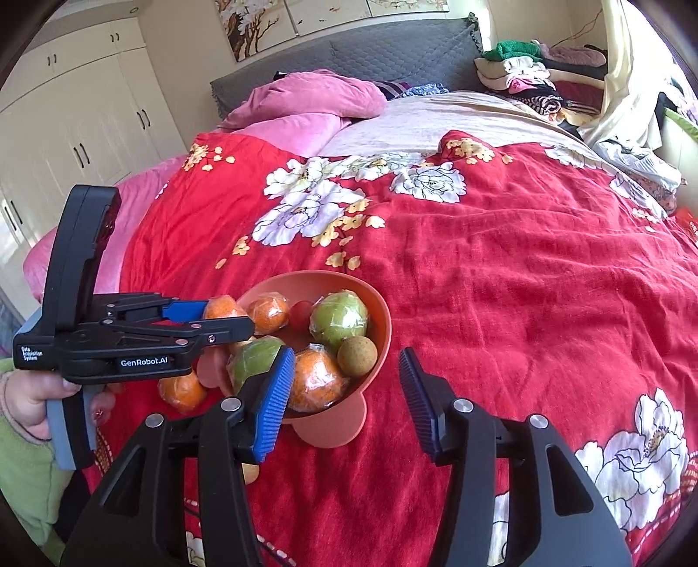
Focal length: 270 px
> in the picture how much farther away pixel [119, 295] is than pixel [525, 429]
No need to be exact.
0.09 meters
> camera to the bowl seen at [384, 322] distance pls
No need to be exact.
0.18 meters
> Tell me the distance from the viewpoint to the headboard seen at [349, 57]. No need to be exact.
1.37 meters
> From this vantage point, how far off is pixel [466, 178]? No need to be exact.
0.32 meters
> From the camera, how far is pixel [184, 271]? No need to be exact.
0.35 meters
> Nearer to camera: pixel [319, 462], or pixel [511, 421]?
pixel [511, 421]
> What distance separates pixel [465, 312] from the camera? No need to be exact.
0.18 meters
